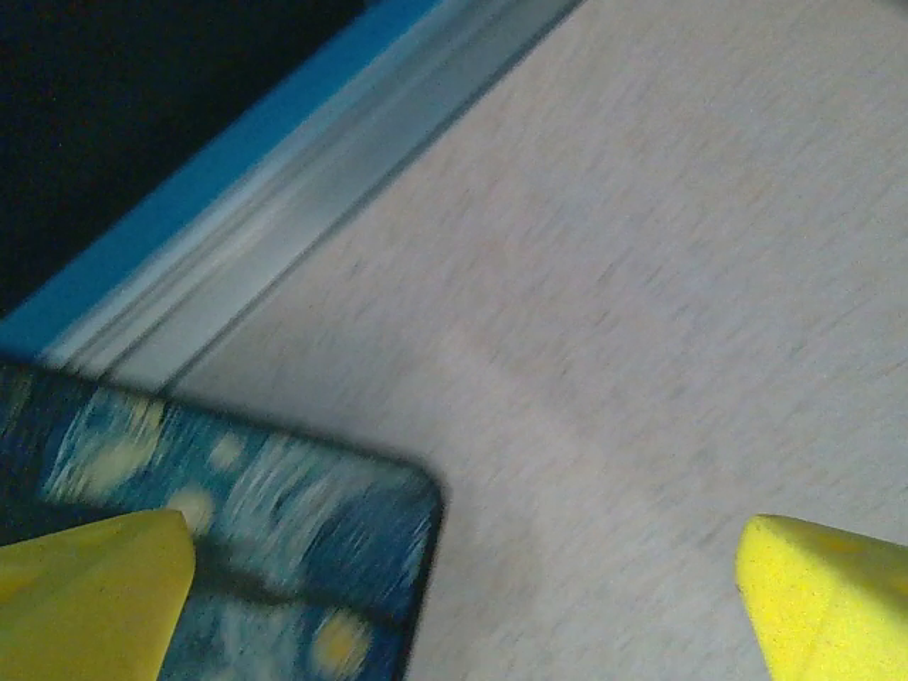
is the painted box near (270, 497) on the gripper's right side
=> nope
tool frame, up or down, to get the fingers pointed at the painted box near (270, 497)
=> down
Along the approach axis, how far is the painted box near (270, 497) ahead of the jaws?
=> 7.1 cm
